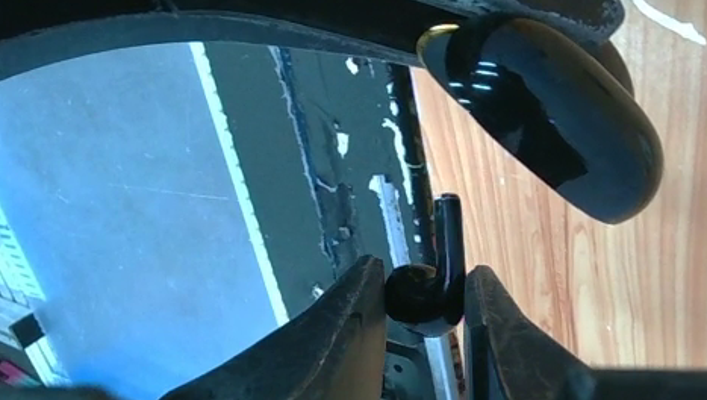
From where the picture was taken, the spot at pixel (639, 317) is about 0.273 m away.
The distance separating the spot at pixel (639, 317) and the spot at pixel (102, 128) is roughly 0.364 m.
Measured in 3D, the distance from the spot at pixel (401, 38) to the spot at pixel (197, 282) is 0.380 m.
The estimated depth of the spot at pixel (482, 14) from the camera is 0.118 m.
In camera coordinates, the spot at pixel (102, 128) has a depth of 0.465 m.
In camera coordinates, the spot at pixel (551, 382) has a depth of 0.076 m.
The spot at pixel (197, 282) lies at roughly 0.488 m from the camera.
